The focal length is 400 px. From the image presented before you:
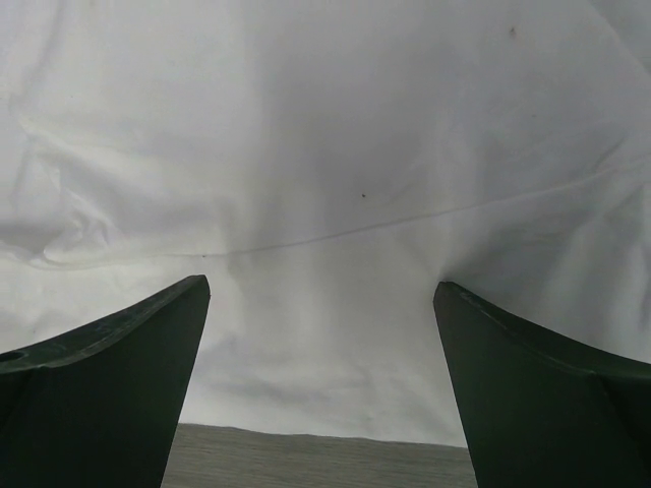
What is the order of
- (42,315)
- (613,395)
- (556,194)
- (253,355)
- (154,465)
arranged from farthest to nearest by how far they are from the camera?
(42,315) > (253,355) > (556,194) > (154,465) > (613,395)

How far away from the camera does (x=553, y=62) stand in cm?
11.8

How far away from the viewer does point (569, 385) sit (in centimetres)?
6.9

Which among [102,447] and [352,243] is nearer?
[102,447]

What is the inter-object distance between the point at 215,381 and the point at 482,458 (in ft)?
0.43

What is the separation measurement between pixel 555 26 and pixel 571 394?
104 millimetres

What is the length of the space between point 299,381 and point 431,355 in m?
0.06

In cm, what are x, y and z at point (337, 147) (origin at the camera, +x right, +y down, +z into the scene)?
(0.4, -3.5, 14.8)

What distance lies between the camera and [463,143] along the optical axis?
0.438 ft

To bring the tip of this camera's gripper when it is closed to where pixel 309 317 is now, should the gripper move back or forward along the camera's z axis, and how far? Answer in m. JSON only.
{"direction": "forward", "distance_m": 0.024}

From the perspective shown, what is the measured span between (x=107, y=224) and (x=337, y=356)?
12.9cm

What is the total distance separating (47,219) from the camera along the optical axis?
208 millimetres

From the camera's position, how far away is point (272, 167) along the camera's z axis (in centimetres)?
15.8

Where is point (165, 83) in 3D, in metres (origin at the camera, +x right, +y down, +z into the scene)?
(-0.067, -0.066, 0.163)

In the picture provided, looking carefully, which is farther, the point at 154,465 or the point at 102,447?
the point at 154,465

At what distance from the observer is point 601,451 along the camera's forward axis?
0.06 metres

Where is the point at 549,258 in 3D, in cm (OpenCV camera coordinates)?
(7.6, 0.5, 13.5)

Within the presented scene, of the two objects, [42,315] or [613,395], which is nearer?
[613,395]

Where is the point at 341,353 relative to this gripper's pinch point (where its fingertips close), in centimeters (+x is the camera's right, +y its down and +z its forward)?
(0.9, 3.0, 2.5)

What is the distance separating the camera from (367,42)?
13.3 cm

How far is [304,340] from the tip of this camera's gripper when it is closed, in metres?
0.04

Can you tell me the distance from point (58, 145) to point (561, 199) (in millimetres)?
218

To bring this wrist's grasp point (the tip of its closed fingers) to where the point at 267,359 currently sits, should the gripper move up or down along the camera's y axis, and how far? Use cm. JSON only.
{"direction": "down", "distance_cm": 3.6}

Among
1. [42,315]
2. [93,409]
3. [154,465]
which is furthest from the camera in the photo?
[42,315]

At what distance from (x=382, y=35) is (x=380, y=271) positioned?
0.08 metres

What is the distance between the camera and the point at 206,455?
0.754ft

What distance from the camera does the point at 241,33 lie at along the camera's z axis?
14.6 cm
